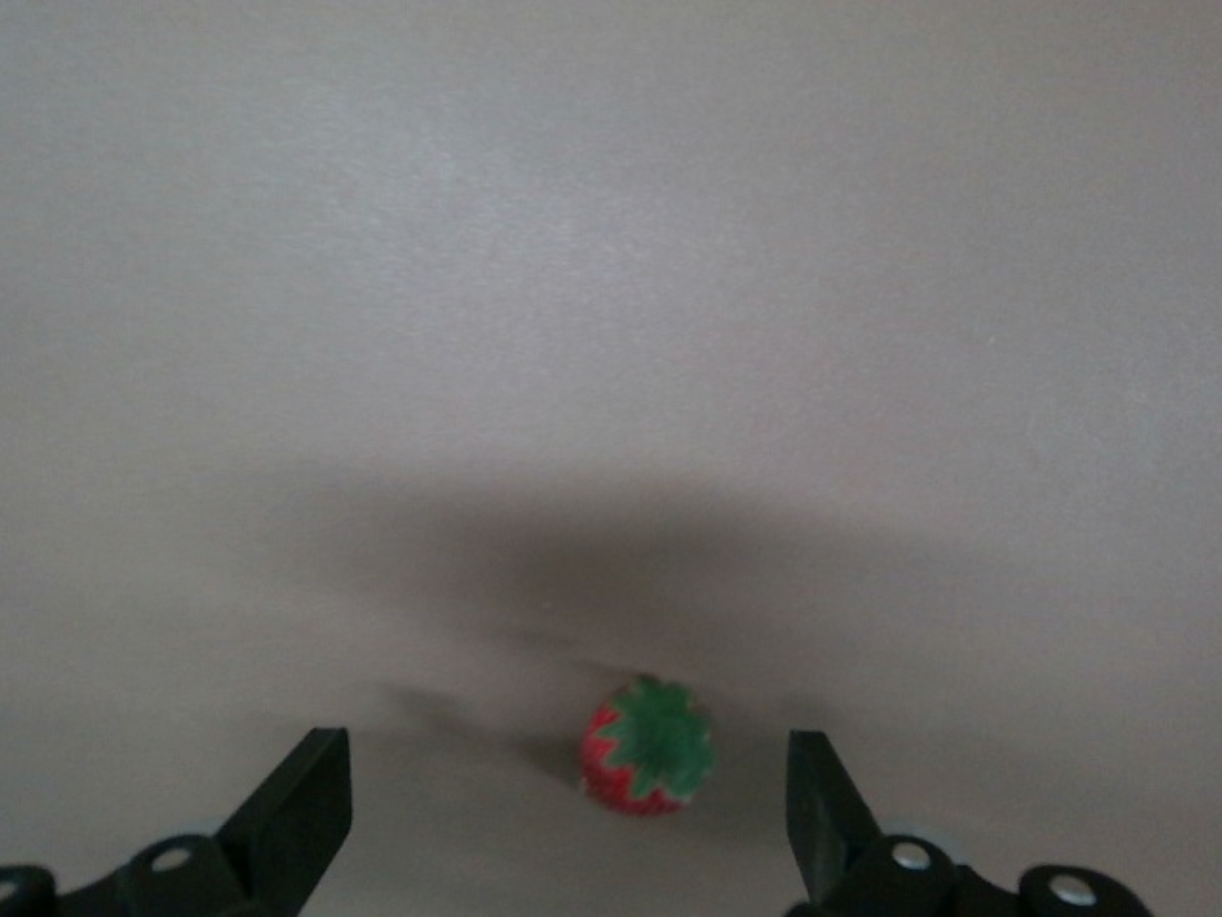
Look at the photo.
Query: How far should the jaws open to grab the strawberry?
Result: 31 mm
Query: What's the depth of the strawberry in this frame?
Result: 175 mm
